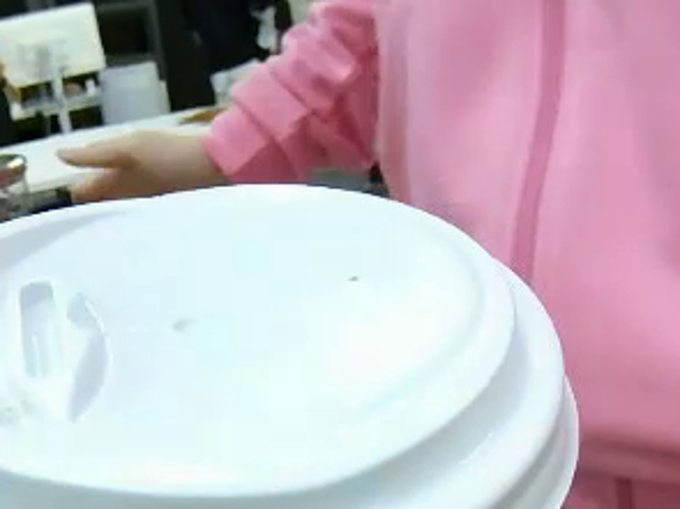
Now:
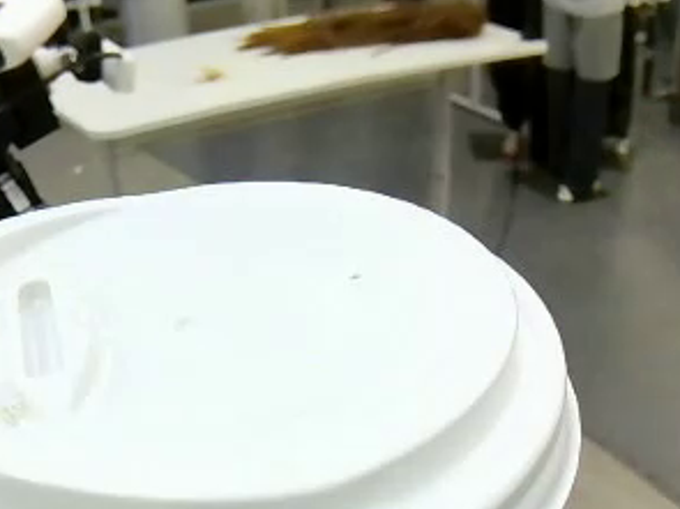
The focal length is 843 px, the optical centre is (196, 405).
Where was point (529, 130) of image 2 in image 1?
hidden
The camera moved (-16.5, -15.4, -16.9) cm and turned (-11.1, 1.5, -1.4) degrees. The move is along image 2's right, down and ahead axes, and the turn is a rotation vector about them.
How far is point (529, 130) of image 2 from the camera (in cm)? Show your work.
In image 1: hidden, so can't triangulate
Estimated depth ≈ 321.4 cm
